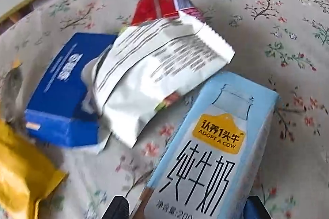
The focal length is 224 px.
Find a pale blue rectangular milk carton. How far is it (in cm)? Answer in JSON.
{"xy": [206, 167], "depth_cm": 10.4}
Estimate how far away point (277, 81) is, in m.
0.175
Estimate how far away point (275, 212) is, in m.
0.136
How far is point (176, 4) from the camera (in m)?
0.146
